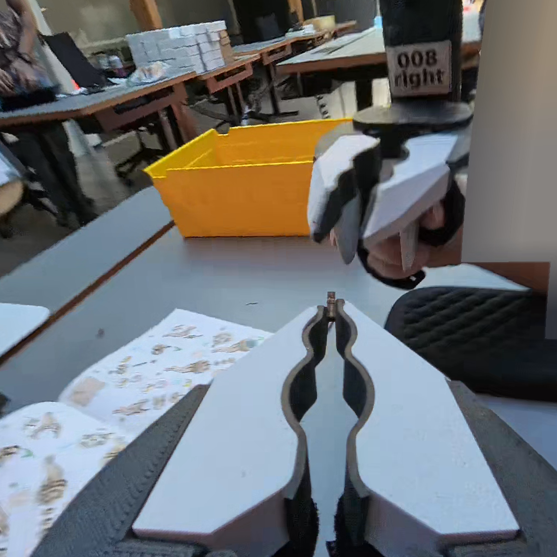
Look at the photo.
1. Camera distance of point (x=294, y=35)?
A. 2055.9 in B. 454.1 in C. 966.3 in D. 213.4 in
D. 213.4 in
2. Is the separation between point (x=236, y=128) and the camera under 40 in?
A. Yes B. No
A. Yes
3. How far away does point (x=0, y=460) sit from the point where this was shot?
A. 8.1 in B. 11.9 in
B. 11.9 in
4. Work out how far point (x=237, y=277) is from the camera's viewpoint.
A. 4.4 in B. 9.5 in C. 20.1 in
C. 20.1 in
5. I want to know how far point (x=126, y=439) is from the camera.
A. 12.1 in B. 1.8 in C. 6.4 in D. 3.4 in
A. 12.1 in
